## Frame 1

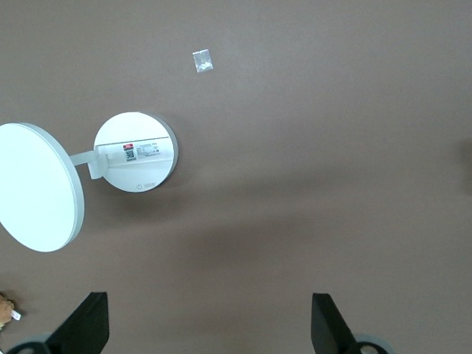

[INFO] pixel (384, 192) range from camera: 54 cm
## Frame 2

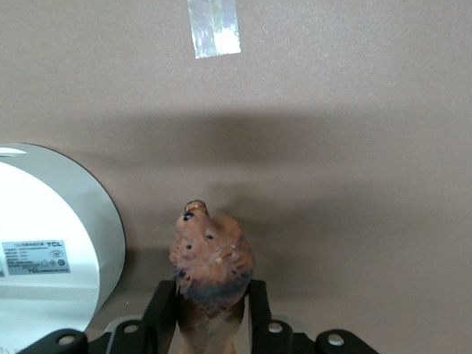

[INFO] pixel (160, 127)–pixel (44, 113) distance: 6 cm
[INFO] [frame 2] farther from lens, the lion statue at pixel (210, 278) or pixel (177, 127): Pixel (177, 127)
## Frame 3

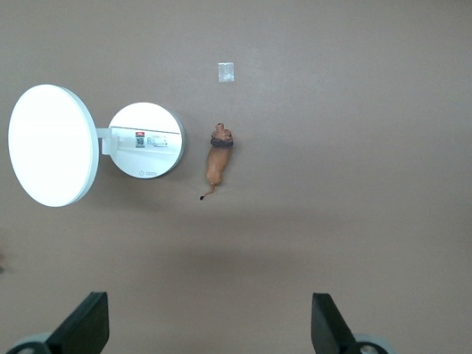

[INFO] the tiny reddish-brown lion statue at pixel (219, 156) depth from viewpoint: 51 cm
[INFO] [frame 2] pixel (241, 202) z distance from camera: 20 cm
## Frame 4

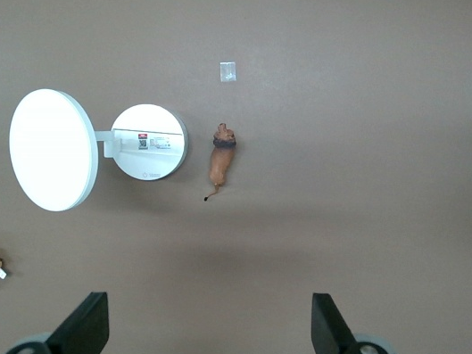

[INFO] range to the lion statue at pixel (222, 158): 50 cm
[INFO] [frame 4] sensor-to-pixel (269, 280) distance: 58 cm
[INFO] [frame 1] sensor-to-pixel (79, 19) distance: 49 cm
